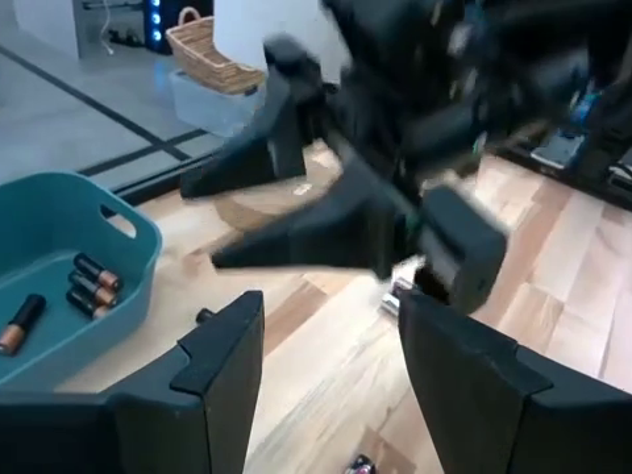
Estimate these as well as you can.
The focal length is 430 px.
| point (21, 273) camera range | 339 millimeters |
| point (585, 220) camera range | 599 millimeters |
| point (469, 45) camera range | 167 millimeters |
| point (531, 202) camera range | 612 millimeters |
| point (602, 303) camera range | 465 millimeters |
